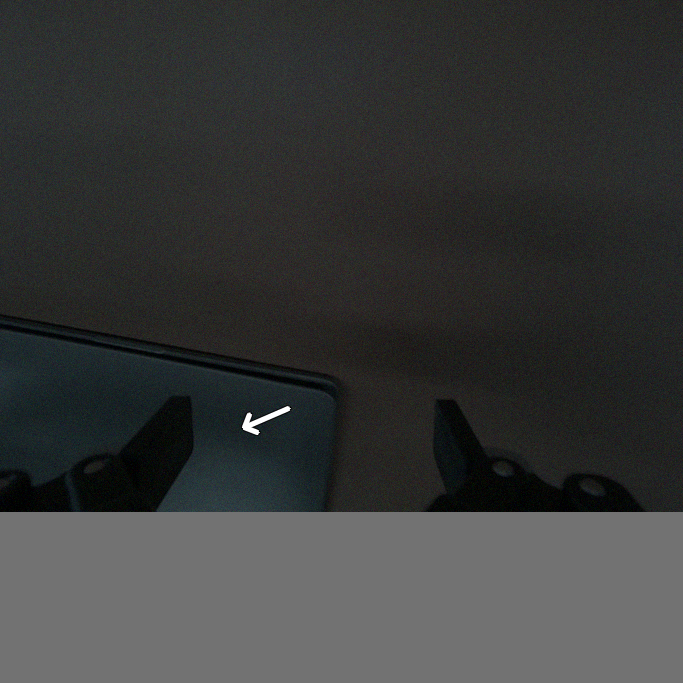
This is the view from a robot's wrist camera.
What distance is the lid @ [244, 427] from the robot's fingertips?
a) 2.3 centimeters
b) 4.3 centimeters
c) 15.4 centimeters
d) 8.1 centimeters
c)
